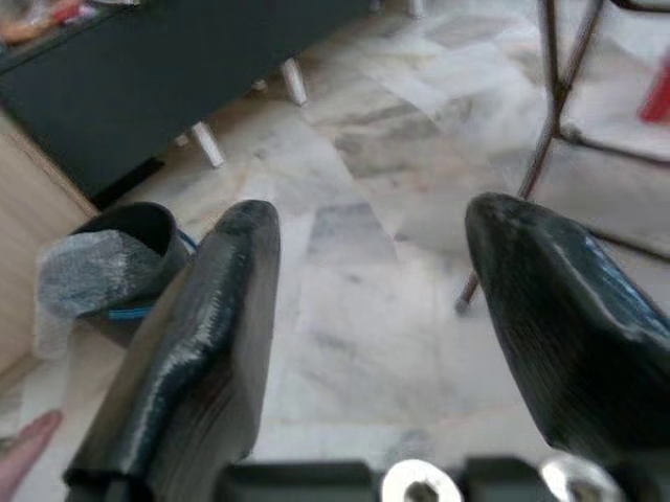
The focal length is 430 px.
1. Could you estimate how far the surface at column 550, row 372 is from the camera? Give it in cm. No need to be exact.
7
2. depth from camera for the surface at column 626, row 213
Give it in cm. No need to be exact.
92
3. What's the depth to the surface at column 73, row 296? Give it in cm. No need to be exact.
79
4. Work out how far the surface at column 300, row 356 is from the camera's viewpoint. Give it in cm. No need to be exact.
90
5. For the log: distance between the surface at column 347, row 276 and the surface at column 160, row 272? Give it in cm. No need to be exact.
42
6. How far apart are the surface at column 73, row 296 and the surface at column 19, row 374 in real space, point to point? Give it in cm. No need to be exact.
39
